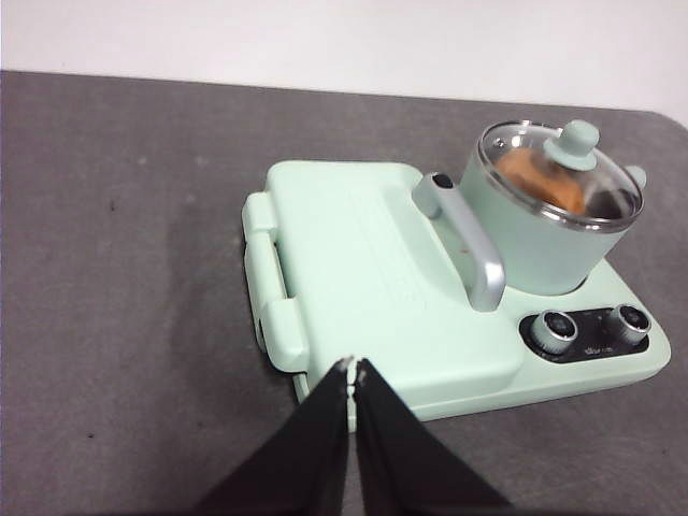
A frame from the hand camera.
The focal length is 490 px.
distance camera to the lid near (561, 174) (millimetres): 442
line length the surface at (582, 137) to the surface at (317, 398) (millimetres): 410
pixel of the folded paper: not in this picture
nearer item, the surface at (510, 254) vs the surface at (124, 69): surface at (510, 254)
